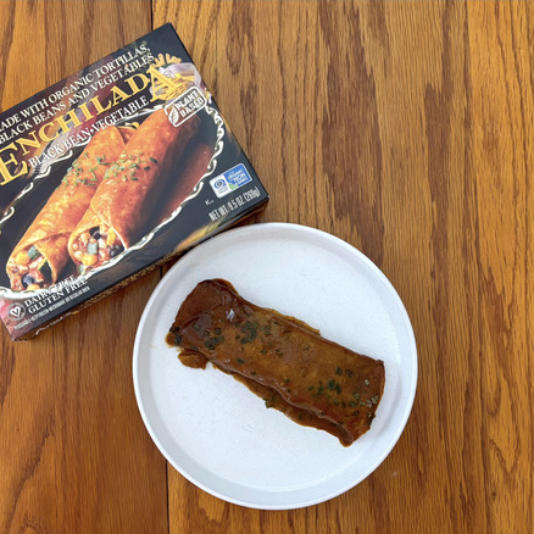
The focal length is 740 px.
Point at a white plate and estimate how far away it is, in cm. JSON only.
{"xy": [238, 416], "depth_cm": 53.1}
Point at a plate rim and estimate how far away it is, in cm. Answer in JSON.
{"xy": [409, 363], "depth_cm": 52.0}
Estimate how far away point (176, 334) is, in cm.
51.2
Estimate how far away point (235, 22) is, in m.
0.562
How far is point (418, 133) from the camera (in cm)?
55.9
